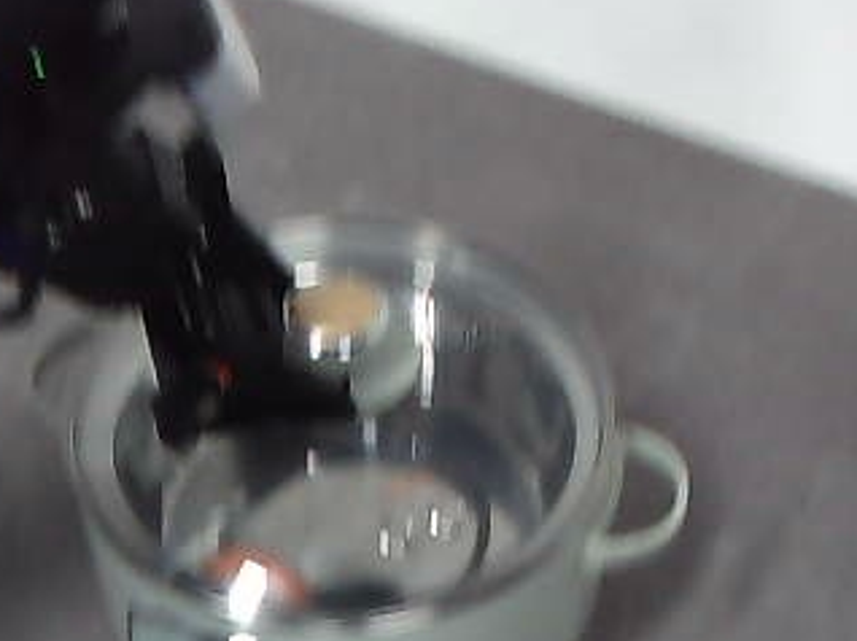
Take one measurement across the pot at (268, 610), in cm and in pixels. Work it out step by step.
Actual size ≈ 24.4 cm
Opposite edges: (114, 620), (601, 361)
Apparent size = √((601 − 114)² + (620 − 361)²) = 552 px
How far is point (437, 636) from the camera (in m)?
0.474
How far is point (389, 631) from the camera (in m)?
0.465
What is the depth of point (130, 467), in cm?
55.2
